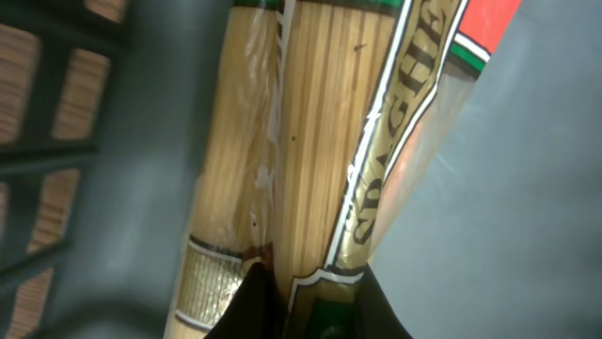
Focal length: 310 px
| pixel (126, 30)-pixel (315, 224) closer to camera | pixel (315, 224) |
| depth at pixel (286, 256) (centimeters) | 6.5 |
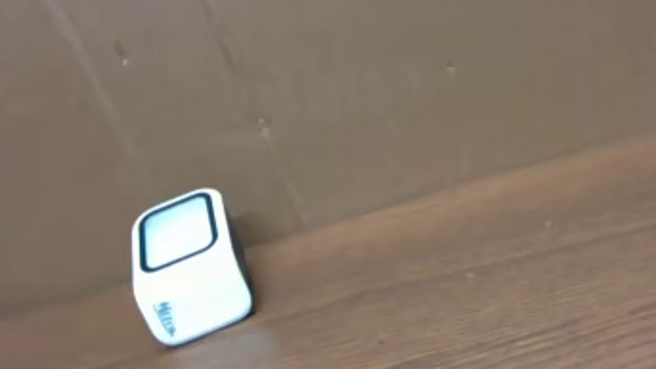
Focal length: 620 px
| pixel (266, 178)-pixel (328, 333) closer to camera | pixel (328, 333) |
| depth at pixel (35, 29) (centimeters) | 62.9 |
